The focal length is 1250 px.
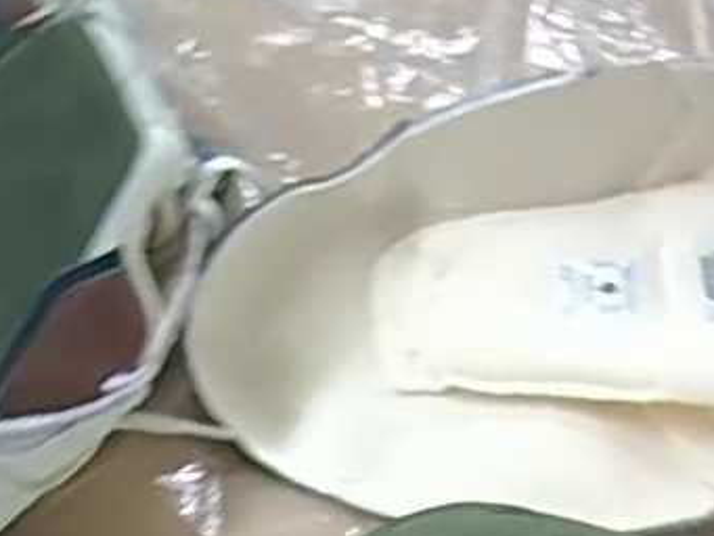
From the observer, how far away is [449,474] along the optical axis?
0.407 metres

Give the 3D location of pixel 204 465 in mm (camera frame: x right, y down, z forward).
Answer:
(-51, 67, 423)

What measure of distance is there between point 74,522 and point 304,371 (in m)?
0.092

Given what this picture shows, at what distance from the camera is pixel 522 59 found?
1.776 feet

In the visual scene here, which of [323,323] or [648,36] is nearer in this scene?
[323,323]

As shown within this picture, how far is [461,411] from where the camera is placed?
1.370 feet

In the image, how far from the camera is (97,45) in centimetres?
38.5

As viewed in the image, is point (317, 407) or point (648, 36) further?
point (648, 36)

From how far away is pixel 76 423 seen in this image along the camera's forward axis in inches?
14.18

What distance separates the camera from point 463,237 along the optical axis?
1.479 feet

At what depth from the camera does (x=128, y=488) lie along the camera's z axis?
0.428 m

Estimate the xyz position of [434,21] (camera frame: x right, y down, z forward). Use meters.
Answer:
(0.036, -0.114, 0.580)

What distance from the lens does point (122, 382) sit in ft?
1.211

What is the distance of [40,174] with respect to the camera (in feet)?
1.168

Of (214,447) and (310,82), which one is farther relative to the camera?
(310,82)

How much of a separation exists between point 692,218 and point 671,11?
16.8cm

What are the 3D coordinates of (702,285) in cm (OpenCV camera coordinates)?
(11.7, 0.6, 41.6)

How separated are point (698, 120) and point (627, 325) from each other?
83 mm

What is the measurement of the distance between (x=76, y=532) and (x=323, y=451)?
0.086 m

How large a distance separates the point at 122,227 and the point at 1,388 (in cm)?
5.7

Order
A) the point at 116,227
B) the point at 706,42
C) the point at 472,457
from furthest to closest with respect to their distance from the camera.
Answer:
the point at 706,42 > the point at 472,457 > the point at 116,227

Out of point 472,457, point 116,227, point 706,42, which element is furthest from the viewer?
point 706,42

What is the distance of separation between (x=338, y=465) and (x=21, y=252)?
12.5cm
